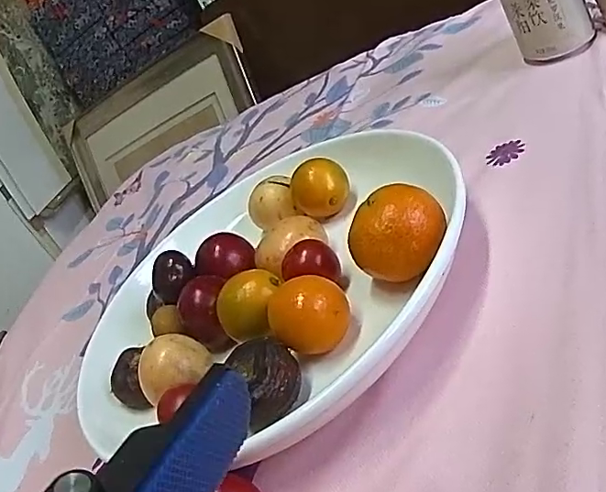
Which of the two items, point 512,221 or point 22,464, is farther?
point 22,464

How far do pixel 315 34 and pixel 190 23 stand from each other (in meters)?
0.397

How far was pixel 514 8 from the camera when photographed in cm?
37.8

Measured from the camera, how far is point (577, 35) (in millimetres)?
370

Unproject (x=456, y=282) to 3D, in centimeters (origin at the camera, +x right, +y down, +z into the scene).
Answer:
(7.1, 1.8, 25.9)

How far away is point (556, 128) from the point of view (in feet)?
1.022

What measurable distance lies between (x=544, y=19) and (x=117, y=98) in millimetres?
1332

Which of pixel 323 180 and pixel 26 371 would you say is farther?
pixel 26 371

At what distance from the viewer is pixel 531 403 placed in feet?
0.600

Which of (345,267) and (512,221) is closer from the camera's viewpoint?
(512,221)

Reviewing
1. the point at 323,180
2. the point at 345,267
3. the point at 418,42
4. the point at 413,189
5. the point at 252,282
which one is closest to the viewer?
the point at 413,189

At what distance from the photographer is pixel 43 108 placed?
1.570m

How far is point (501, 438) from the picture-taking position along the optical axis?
18.1cm

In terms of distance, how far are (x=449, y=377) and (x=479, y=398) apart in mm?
19

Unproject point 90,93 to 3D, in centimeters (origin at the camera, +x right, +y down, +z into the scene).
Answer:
(-68.1, -43.9, 161.9)

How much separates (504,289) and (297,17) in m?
1.105

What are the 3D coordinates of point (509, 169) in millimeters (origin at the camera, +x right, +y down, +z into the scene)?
(117, -44, 306)

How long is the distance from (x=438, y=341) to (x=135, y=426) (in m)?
0.178

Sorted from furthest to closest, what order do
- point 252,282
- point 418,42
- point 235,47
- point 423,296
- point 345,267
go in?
point 235,47, point 418,42, point 345,267, point 252,282, point 423,296

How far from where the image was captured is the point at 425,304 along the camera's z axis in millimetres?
216

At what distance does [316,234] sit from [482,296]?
10.5 cm

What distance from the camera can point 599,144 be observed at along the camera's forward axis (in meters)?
0.273

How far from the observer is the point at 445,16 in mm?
1092
